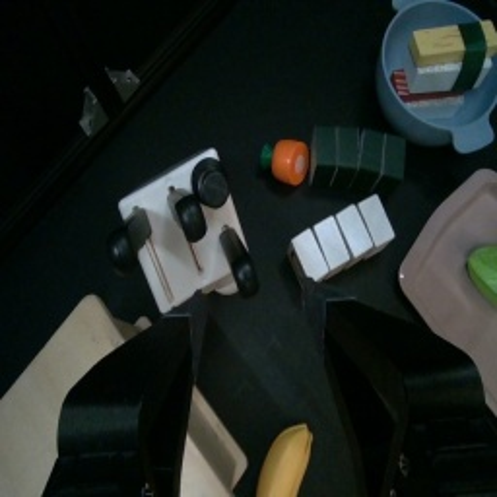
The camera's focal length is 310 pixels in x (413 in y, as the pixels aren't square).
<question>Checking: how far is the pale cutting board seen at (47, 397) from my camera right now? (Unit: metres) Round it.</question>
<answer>0.19 metres</answer>
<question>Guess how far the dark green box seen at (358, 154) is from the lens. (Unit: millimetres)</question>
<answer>303 millimetres</answer>
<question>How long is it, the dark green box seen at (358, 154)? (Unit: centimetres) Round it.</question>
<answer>9 centimetres</answer>
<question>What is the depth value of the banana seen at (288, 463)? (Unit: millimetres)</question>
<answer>251 millimetres</answer>
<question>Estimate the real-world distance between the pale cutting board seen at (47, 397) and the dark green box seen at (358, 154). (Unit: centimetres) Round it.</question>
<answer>30 centimetres</answer>
